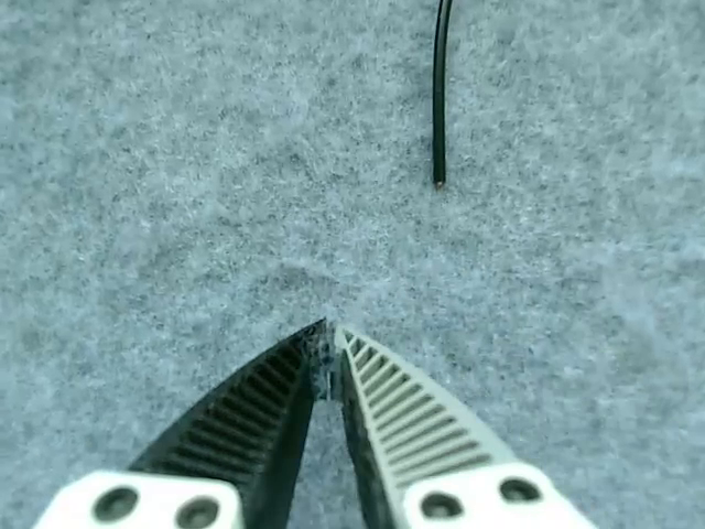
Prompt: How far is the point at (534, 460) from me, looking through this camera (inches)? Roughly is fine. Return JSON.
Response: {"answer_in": 5}

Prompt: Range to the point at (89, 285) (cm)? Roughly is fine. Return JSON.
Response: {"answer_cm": 14}

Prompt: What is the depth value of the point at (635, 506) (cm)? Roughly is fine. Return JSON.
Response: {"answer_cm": 12}

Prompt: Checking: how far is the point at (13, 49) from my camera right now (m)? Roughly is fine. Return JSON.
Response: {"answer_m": 0.15}

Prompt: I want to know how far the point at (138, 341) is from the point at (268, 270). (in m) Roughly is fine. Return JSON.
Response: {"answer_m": 0.04}

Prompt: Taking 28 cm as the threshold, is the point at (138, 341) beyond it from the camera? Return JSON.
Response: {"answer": false}

